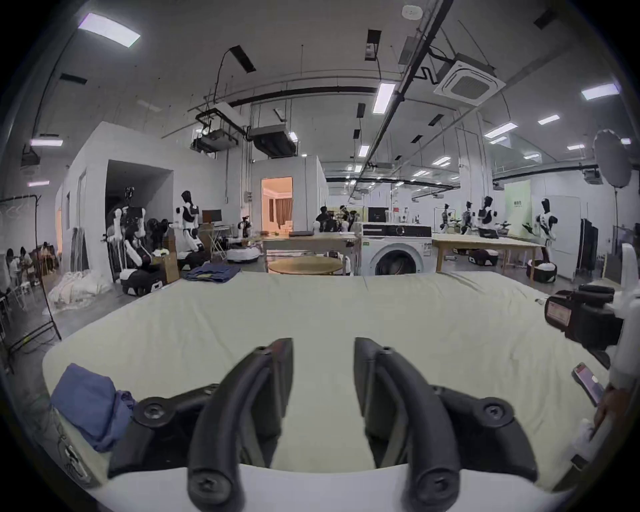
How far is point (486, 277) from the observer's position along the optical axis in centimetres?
83.5

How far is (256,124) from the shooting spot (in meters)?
5.211

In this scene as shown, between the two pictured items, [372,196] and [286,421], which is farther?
[372,196]

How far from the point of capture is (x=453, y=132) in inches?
192.18

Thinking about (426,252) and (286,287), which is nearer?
(286,287)

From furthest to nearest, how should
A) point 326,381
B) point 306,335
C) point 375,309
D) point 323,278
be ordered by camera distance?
point 323,278 → point 375,309 → point 306,335 → point 326,381

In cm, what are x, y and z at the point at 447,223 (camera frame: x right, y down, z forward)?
(439.2, -114.1, 553.3)

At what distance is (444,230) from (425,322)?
656.3 cm

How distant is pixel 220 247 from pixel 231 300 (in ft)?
12.845

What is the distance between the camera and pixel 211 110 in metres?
3.060

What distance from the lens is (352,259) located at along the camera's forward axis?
1.670 metres

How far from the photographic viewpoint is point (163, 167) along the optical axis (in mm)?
3178

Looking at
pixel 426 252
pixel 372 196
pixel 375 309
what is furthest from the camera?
pixel 372 196

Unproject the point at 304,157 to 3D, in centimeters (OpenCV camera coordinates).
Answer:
(-53.0, -335.8, 586.2)

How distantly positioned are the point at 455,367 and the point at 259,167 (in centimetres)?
699.5

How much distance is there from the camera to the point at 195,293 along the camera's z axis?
0.690m

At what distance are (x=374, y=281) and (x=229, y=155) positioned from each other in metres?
6.442

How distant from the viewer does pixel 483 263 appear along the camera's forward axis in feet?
10.220

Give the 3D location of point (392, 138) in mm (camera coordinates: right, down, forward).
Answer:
(3339, -5486, 7315)

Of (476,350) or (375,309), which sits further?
(375,309)

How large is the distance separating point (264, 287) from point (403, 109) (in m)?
7.740

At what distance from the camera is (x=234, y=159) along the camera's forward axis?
5.287 meters

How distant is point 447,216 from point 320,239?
6014 millimetres
